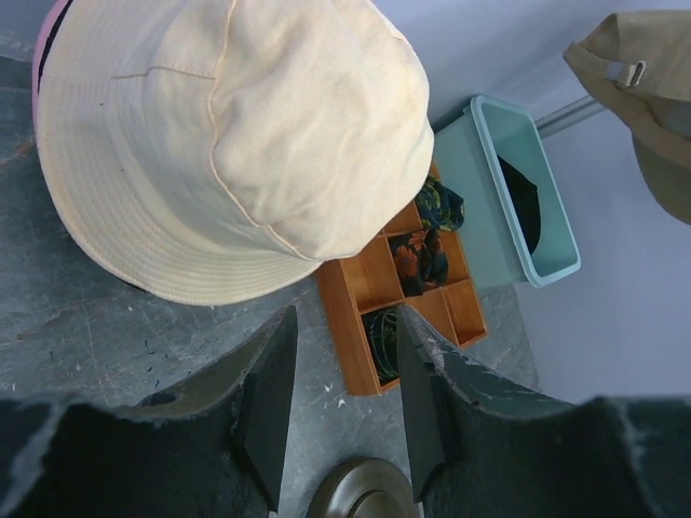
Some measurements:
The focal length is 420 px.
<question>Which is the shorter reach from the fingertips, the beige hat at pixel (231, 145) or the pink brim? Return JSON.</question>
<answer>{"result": "beige hat"}</answer>
